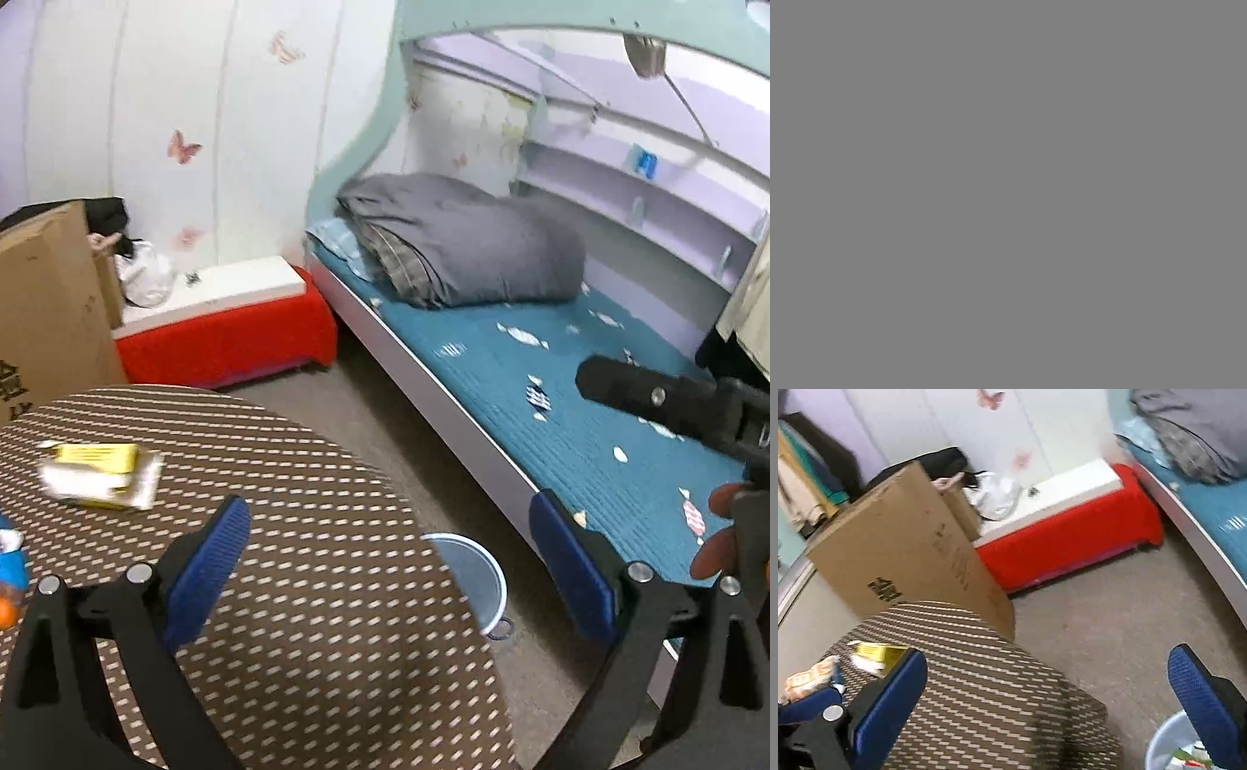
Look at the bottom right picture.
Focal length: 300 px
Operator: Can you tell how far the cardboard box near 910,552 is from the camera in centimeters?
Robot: 89
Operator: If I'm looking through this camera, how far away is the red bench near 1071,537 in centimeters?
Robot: 125
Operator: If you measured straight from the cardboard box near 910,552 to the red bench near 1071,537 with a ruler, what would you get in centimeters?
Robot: 67
